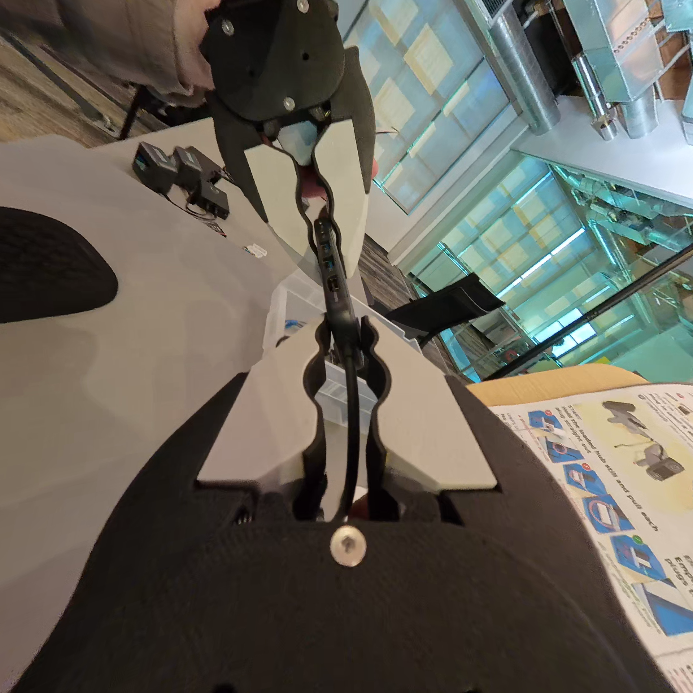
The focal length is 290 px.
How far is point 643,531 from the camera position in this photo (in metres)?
0.228

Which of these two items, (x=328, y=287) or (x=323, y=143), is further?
(x=323, y=143)

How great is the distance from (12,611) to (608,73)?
13.873 feet

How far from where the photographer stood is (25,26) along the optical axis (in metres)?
0.197

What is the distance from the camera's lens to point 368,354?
0.417 feet

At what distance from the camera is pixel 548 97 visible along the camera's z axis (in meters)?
3.647

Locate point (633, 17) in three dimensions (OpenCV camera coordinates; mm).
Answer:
(2187, -2503, 2214)

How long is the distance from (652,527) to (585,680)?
0.995 feet

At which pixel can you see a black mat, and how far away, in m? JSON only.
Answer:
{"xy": [45, 270], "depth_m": 0.266}

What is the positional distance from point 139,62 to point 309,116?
0.463 ft

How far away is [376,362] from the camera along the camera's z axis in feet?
0.335

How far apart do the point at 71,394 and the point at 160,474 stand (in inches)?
9.88

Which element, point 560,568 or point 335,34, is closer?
point 560,568

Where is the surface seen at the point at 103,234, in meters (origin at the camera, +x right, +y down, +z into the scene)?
(-0.305, -0.140, 0.364)

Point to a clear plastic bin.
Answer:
[296, 300]

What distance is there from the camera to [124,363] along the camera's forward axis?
0.920ft

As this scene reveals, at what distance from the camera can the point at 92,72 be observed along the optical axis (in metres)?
2.245

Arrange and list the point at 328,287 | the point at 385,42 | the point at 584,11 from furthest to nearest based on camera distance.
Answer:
the point at 385,42, the point at 584,11, the point at 328,287

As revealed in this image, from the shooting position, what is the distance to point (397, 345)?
0.109 meters
